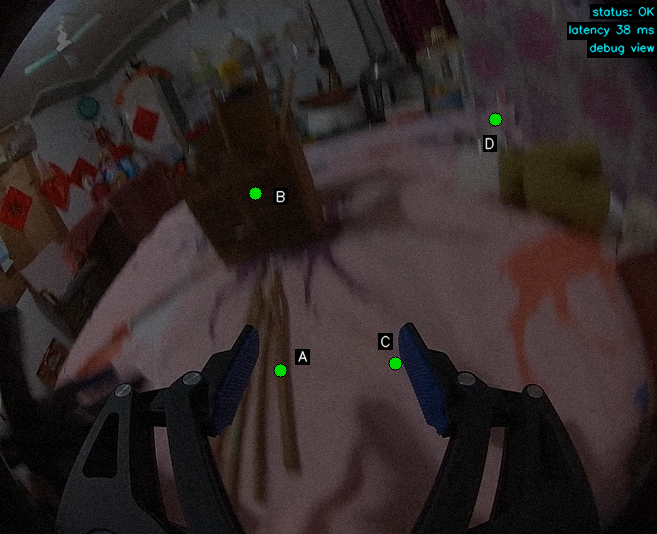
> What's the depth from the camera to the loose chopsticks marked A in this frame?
Close to 18.0 centimetres.
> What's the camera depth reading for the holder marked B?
Close to 26.1 centimetres.
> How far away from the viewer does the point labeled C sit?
About 15.3 centimetres from the camera.
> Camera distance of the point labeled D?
The point labeled D sits about 45.1 centimetres away.
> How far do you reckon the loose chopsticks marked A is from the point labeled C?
roughly 8.8 centimetres
